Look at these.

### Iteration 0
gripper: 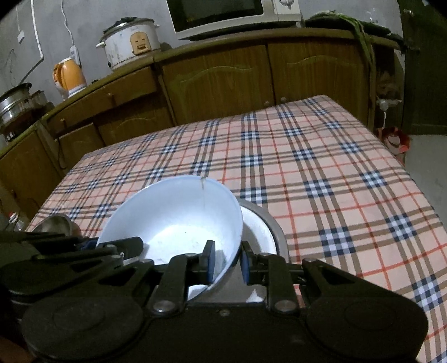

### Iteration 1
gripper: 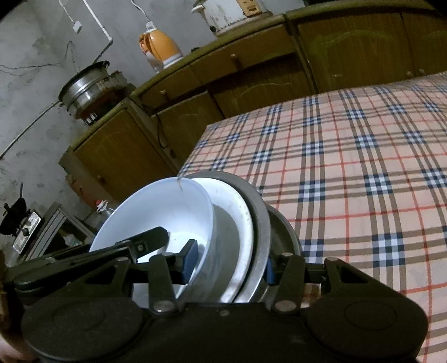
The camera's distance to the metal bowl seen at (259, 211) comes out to 0.13 meters.
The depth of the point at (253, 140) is 0.46 meters.
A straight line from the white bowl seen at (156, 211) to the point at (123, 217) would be 0.03 meters long.
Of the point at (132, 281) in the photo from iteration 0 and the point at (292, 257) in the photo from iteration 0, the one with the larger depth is the point at (292, 257) in the photo from iteration 0.
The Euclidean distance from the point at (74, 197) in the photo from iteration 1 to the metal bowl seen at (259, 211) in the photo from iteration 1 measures 2.04 meters.
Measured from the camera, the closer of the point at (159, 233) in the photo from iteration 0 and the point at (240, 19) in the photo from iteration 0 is the point at (159, 233) in the photo from iteration 0.
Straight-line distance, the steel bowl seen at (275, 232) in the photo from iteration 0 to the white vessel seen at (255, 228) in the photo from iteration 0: 0.02 meters.
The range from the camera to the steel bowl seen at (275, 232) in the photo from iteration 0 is 0.19 meters.
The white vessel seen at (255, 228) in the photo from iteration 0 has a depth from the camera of 0.20 meters.
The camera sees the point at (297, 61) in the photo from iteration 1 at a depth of 0.54 meters.
